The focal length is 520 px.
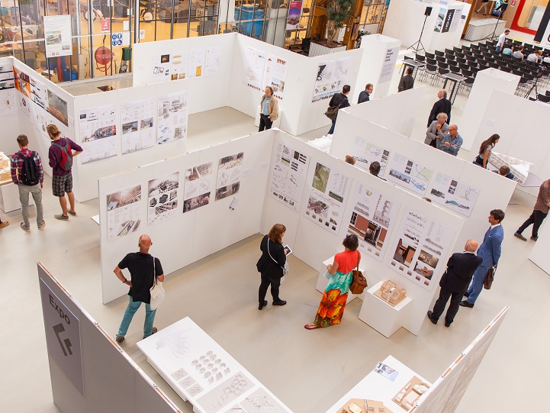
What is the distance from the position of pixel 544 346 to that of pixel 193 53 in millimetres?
8830

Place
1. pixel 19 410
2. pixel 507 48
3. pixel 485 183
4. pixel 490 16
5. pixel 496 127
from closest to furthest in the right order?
pixel 19 410 < pixel 485 183 < pixel 496 127 < pixel 507 48 < pixel 490 16

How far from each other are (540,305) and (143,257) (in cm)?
590

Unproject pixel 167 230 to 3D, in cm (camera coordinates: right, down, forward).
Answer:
(-143, 32, 683)

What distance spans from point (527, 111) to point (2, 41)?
1133cm

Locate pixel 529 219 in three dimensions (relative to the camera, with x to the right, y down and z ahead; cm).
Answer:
(431, 23, 915)

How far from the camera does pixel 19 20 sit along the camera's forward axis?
11.6m

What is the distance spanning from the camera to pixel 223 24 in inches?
614

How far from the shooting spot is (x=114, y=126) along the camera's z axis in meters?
8.34

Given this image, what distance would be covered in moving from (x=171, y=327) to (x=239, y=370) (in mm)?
965

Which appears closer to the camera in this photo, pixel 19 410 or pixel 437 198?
pixel 19 410

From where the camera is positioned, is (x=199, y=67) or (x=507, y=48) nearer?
(x=199, y=67)

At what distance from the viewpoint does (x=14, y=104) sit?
8934 millimetres

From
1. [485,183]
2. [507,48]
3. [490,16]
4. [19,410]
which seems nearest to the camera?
[19,410]

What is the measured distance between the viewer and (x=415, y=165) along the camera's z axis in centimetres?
832

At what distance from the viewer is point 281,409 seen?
5133 millimetres

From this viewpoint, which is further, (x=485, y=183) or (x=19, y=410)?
(x=485, y=183)

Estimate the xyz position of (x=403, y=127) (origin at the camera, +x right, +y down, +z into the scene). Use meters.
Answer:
(2.73, -1.68, 11.33)

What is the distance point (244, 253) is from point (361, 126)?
3.00 meters

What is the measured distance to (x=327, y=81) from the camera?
39.4 feet

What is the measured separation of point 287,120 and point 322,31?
8.17 meters

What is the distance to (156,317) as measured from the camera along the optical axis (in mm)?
6410

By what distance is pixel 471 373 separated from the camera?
200 inches
